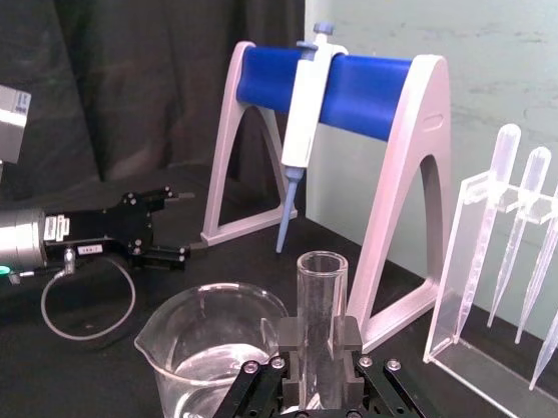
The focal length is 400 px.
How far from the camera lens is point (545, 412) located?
32.7cm

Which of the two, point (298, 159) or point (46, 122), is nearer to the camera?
point (298, 159)

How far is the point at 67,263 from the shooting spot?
36.5cm

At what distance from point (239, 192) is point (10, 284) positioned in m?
0.390

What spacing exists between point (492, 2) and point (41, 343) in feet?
2.532

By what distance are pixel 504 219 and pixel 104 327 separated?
2.186 ft

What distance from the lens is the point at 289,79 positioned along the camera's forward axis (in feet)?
1.451

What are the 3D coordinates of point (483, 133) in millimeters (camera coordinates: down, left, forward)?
(-133, -360, 682)

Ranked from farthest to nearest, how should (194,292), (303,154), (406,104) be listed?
(303,154)
(406,104)
(194,292)

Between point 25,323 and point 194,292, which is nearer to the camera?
point 194,292

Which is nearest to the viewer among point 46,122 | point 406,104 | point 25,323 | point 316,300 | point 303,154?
point 316,300

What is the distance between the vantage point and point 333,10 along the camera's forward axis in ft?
2.773

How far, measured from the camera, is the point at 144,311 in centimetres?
45.6

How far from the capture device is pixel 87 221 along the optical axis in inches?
15.51

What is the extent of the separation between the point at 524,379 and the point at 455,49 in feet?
1.797

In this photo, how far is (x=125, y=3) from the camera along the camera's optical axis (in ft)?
2.348

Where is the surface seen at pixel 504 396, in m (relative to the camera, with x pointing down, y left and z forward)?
(0.166, -0.200, 0.342)

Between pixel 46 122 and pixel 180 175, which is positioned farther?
pixel 180 175

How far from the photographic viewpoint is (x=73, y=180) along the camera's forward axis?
0.770m

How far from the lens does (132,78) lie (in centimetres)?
77.1

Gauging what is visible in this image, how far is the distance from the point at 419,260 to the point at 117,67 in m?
0.746

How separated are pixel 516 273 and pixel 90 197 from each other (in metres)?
0.805

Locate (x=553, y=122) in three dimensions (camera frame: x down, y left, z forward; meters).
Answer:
(-0.134, -0.425, 0.594)
